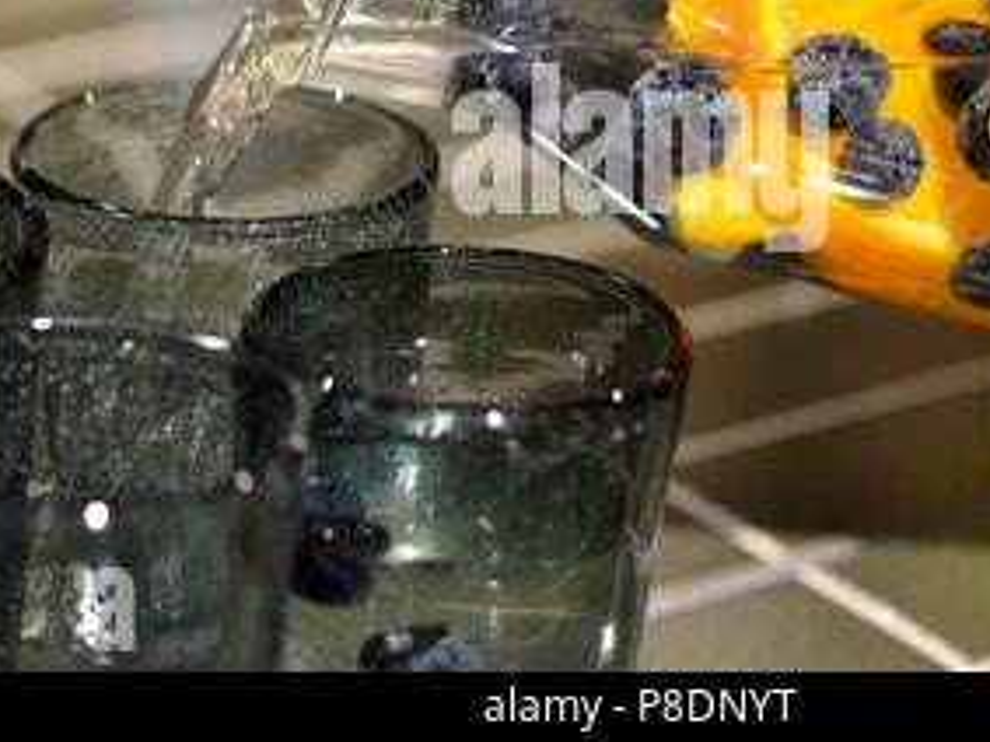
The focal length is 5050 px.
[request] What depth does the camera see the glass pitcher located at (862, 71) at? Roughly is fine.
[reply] approx. 99 cm
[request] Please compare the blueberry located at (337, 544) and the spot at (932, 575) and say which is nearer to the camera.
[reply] the blueberry located at (337, 544)
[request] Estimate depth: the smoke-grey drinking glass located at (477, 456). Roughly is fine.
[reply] approx. 87 cm
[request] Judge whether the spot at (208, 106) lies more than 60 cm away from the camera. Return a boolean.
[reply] true
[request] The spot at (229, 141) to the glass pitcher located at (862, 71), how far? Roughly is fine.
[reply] approx. 13 cm
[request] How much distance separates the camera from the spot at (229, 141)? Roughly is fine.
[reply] approx. 100 cm
